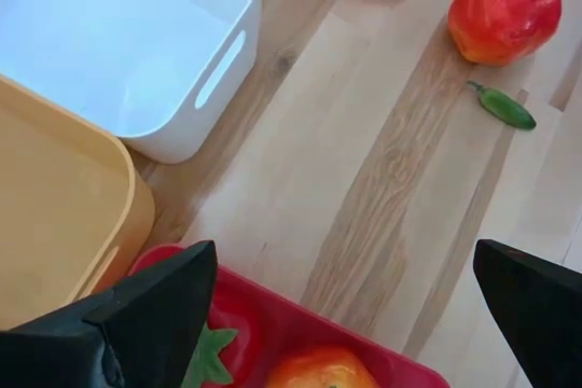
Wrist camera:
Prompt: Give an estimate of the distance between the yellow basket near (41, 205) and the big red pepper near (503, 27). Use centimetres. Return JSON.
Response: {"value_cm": 35.1}

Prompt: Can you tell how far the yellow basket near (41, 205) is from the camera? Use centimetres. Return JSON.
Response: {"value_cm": 23.8}

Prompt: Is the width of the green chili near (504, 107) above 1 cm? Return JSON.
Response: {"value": true}

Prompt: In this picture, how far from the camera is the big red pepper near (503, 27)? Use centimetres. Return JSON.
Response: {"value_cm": 25.1}

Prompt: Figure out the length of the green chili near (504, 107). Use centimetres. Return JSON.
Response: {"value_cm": 5.9}

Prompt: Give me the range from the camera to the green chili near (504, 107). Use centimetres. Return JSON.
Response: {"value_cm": 28.9}

